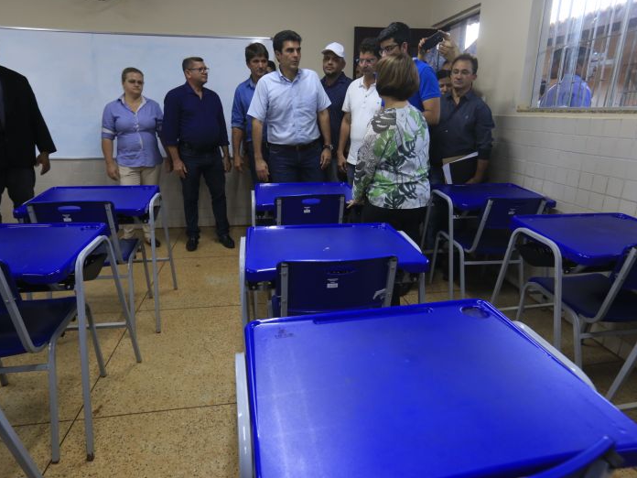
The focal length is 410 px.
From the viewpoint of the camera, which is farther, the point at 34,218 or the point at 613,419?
the point at 34,218

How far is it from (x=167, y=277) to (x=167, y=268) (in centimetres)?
18

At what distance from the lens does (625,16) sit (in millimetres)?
2193

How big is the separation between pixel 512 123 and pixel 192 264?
2845mm

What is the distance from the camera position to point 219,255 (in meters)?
3.80

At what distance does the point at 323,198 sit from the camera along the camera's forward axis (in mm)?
2305

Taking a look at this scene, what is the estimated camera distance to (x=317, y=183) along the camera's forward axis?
2.78 meters

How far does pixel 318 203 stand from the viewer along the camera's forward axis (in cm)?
232

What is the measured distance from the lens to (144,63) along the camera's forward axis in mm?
4066

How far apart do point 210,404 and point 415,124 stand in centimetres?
160

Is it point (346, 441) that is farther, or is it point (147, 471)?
point (147, 471)

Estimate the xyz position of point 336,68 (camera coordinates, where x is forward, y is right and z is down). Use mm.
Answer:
(3513, 156, -1474)

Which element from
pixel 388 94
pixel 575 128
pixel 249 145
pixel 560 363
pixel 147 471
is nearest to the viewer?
pixel 560 363

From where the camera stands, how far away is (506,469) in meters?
0.59

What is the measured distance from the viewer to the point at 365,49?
2999 millimetres

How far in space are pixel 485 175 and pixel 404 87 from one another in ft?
6.16

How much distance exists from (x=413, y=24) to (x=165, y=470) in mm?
4542

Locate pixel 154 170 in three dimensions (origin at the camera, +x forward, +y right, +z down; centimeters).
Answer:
(402, -160, -67)

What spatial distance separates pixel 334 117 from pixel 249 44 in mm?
1277

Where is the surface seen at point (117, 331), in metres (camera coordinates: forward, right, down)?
(2.53, -1.22, 0.57)

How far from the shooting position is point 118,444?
1.69m

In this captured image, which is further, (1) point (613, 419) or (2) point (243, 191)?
(2) point (243, 191)

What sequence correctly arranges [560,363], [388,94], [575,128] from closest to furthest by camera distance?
[560,363] → [388,94] → [575,128]
